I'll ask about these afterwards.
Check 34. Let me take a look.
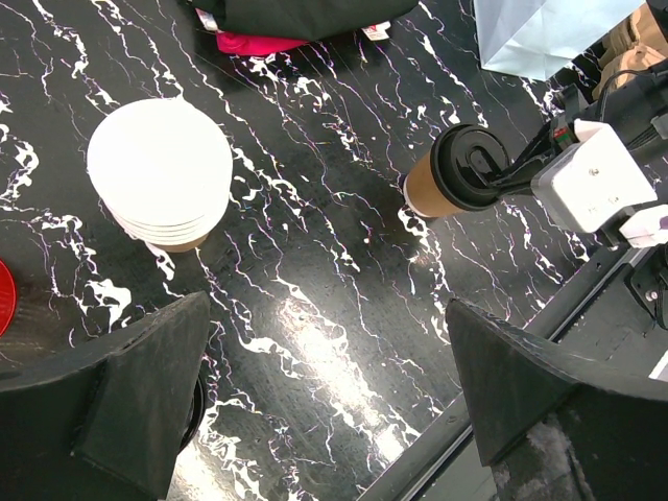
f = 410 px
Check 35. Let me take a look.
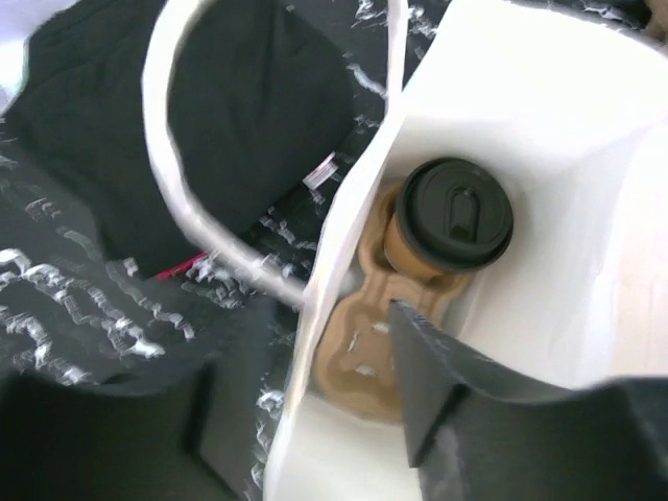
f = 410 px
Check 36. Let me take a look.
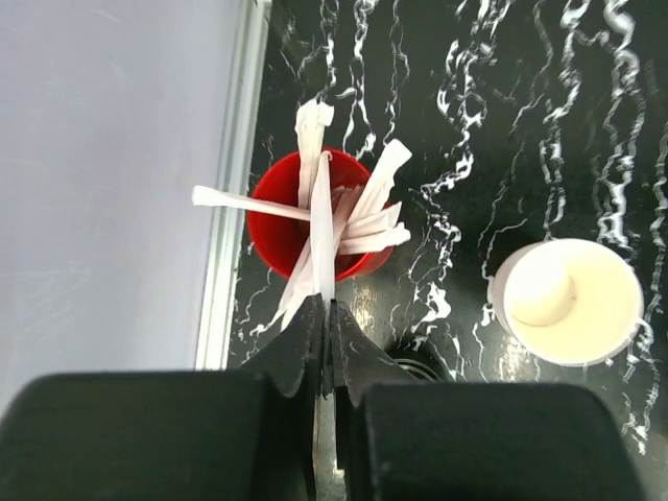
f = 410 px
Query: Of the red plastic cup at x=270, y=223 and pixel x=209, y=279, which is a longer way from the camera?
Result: pixel x=209, y=279
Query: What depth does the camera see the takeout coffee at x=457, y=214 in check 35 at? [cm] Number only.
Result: 28.5
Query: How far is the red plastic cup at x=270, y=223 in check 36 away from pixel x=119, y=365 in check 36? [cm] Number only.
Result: 22.6
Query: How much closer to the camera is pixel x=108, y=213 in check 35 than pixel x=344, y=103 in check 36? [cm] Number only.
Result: 11.9
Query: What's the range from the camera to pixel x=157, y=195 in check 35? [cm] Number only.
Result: 36.1
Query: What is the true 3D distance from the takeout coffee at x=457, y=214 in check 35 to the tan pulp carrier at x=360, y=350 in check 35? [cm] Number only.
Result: 17.6
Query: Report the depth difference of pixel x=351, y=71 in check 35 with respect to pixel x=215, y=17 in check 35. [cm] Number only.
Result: 5.7
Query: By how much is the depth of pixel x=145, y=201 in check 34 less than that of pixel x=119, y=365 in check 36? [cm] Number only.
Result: 16.1
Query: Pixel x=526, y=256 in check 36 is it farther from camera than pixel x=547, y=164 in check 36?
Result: no
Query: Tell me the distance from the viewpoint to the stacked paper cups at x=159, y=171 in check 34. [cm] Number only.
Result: 26.0
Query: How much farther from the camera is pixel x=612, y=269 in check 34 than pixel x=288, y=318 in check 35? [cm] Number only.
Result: 15.2
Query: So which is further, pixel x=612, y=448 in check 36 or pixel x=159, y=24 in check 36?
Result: pixel x=159, y=24 in check 36
